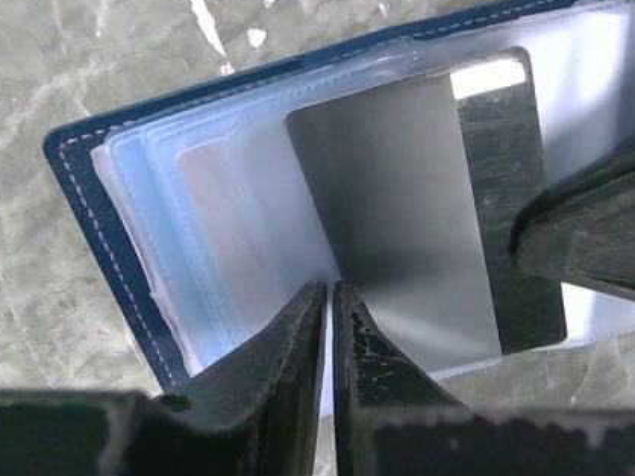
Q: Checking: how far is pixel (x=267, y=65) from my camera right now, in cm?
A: 13.7 centimetres
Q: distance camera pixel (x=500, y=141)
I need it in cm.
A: 14.4 centimetres
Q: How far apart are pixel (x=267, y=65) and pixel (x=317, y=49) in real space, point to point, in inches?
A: 0.5 inches
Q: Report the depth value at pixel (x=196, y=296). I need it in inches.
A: 5.9 inches
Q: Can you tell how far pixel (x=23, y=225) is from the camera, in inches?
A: 5.6 inches
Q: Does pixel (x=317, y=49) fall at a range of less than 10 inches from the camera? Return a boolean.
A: true
